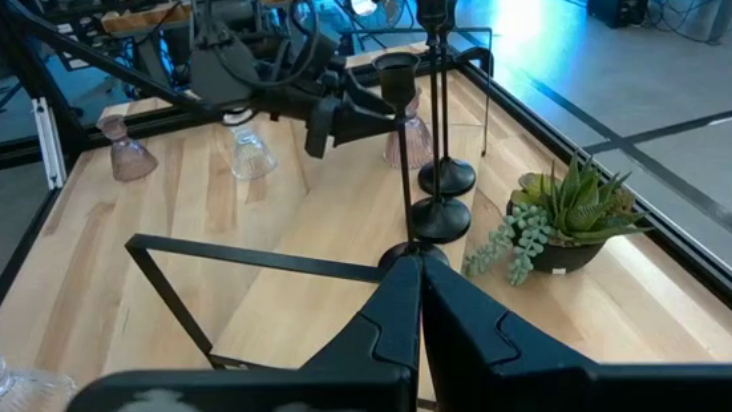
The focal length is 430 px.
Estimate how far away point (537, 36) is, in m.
3.223
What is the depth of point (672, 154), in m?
1.960
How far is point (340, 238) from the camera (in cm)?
46.2
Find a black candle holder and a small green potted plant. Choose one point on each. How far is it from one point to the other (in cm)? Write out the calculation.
Black candle holder: at (395, 64), depth ≈ 36.4 cm
Small green potted plant: at (569, 211), depth ≈ 39.4 cm
Gap in the image plane ≈ 20.3 cm
Depth gap = 39.4 − 36.4 = 3.0 cm
Total distance = √(gap in the image plane² + depth gap²) = √(20.3² + 3.0²) = 20.5 cm
